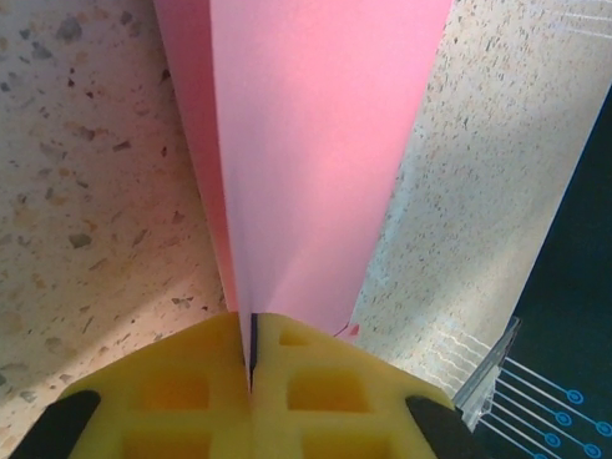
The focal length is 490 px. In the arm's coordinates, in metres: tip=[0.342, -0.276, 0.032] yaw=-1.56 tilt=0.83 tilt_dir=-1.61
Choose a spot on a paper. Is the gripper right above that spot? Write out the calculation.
Paper: pixel (302, 35)
Spot straight below the gripper: (180, 284)
Gap right in the picture ~ 0.036 m
Gap up in the picture ~ 0.049 m
Picture right, in the arm's axes = (cos(yaw), sin(yaw)) = (cos(-1.56), sin(-1.56)) = (0.011, -1.000)
Picture up, in the arm's axes = (-sin(yaw), cos(yaw)) = (1.000, 0.011)
Move = gap right * picture right + gap up * picture up = 0.036 * (0.011, -1.000) + 0.049 * (1.000, 0.011) = (0.049, -0.035) m
Goal = tip + move = (0.342, -0.276) + (0.049, -0.035) = (0.391, -0.311) m
Length of the move = sqrt(0.049**2 + (-0.035)**2) = 0.060 m
Lined up (within 0.02 m)? 0.060 >= 0.02, so no
